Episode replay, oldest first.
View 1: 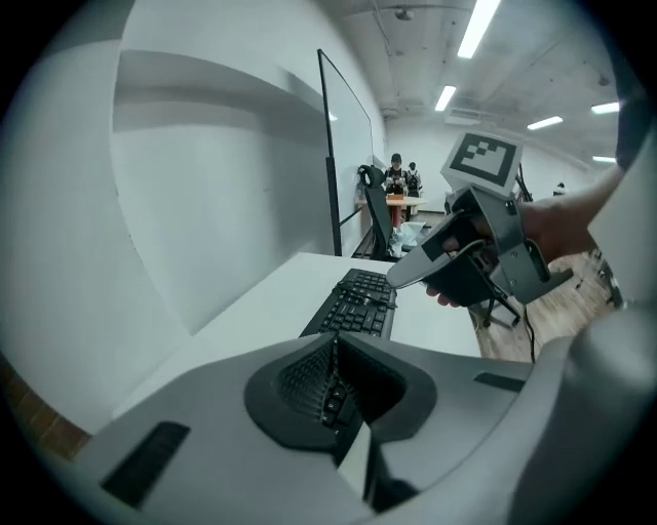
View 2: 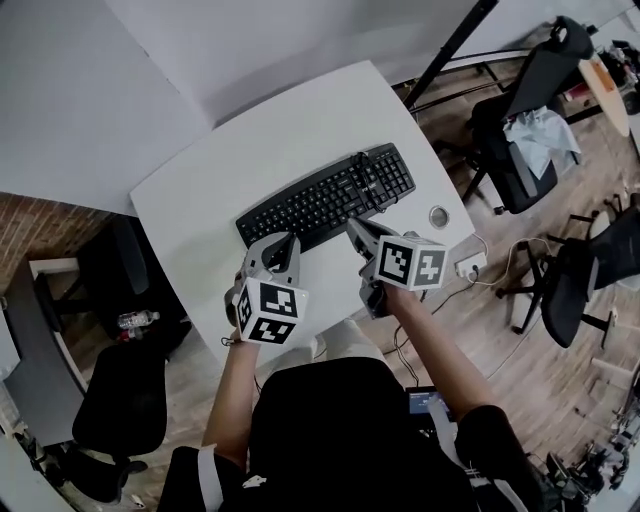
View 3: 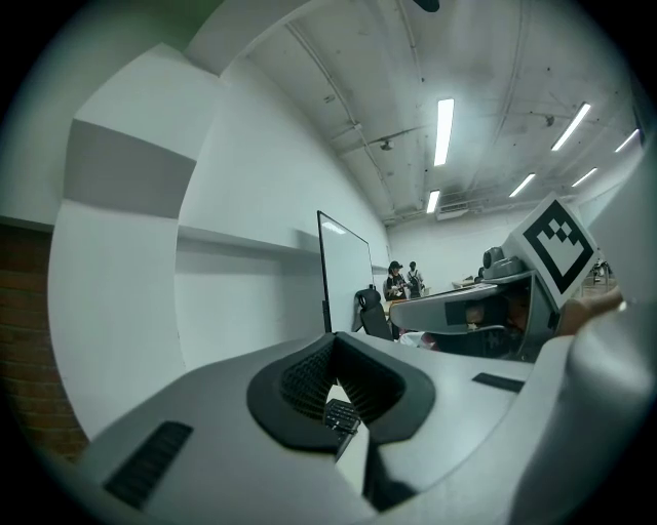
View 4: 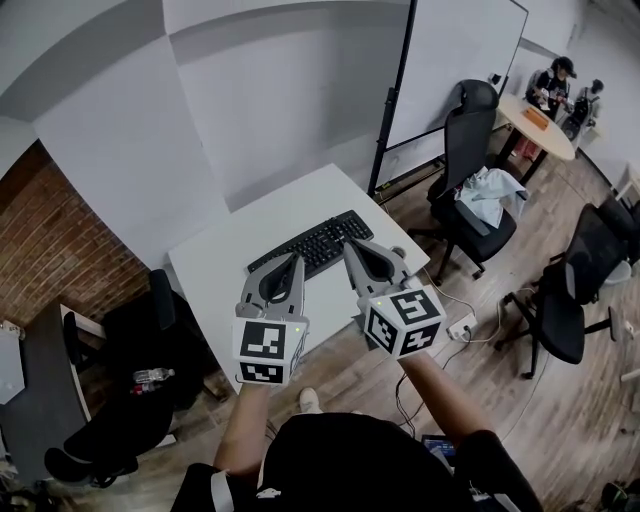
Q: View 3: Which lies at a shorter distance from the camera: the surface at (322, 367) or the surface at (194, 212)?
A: The surface at (322, 367) is in front.
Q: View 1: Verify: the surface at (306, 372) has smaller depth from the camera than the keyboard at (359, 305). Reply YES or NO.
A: YES
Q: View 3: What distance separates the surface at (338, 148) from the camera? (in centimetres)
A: Close to 193.2 centimeters.
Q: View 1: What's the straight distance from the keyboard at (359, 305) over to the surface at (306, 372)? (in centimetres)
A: Somewhere around 27.6 centimeters.
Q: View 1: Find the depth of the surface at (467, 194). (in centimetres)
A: I'd estimate 9.8 centimeters.
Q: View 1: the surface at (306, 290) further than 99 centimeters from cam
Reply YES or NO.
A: NO
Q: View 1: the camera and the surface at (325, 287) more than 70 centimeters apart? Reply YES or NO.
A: NO
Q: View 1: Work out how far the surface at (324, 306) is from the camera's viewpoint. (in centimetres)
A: 33.8 centimeters from the camera.
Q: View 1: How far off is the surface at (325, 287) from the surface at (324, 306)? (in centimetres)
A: roughly 10.8 centimeters
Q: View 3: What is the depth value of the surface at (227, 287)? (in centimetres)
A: 66.8 centimeters.
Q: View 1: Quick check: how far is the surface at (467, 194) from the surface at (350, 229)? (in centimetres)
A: Around 185.2 centimeters.
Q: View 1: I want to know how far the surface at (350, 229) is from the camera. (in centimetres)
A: 191.6 centimeters from the camera.
